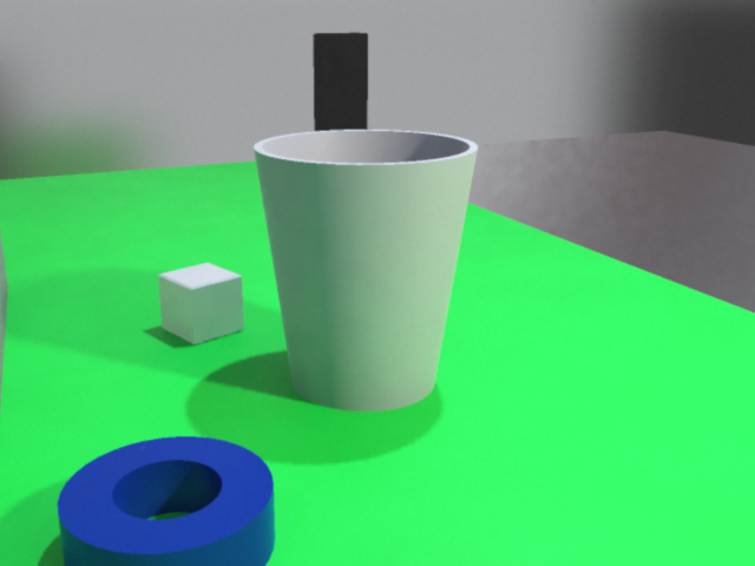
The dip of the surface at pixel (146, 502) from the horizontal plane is 90°.
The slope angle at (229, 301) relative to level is 90°.
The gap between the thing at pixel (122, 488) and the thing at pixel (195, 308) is 124 mm.
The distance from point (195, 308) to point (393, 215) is 134 mm.
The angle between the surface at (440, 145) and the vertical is 8°.
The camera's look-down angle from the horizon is 18°.
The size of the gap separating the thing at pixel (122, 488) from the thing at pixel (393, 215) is 67 mm.
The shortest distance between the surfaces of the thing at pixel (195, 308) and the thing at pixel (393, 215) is 46 mm.
